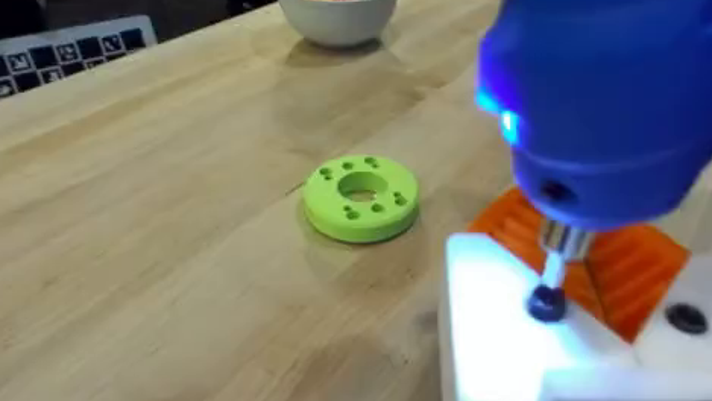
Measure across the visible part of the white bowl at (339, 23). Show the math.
Real size ≈ 13.0 cm
Edges: (280, 3), (395, 3)
Apparent size = 395 - 280 = 115 px
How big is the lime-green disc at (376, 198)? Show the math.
Real size ≈ 8.5 cm
Edges: (304, 198), (418, 198)
Apparent size = 418 - 304 = 114 px
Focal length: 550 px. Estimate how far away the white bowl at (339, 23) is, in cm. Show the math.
Distance = focal length · real size / apparent size = 550 · 13.0 / 115 = 62.2 cm
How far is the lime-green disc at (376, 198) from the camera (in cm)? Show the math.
Distance = focal length · real size / apparent size = 550 · 8.5 / 114 = 41.0 cm
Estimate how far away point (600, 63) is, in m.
0.08
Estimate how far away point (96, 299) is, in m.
0.35
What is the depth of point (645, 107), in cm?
8.3
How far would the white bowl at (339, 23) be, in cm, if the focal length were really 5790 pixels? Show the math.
Distance = focal length · real size / apparent size = 5790 · 13.0 / 115 = 654.5 cm
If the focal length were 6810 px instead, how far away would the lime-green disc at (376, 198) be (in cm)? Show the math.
Distance = focal length · real size / apparent size = 6810 · 8.5 / 114 = 507.8 cm
